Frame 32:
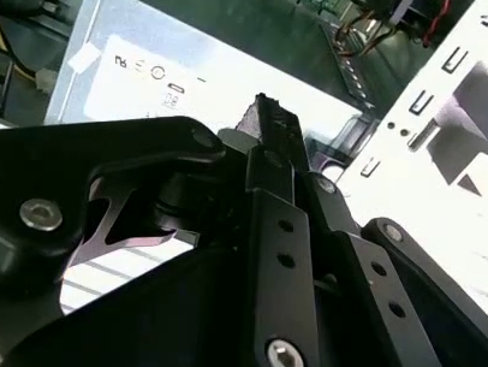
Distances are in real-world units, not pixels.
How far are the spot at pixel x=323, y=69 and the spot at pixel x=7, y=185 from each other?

19.6 cm.

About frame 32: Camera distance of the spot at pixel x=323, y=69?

24.5 cm.

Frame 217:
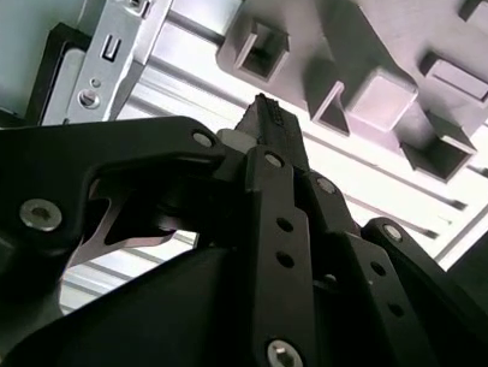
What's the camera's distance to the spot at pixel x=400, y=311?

8.7 cm.

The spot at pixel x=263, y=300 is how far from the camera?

7.4 cm.

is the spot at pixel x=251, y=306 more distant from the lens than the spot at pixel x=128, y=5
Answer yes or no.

No.

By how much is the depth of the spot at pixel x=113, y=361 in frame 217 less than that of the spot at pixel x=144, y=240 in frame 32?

4.4 cm.

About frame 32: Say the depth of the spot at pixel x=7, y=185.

7.6 cm.

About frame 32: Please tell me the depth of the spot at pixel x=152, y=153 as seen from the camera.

10.3 cm.

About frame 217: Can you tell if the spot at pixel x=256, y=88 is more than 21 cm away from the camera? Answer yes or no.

Yes.

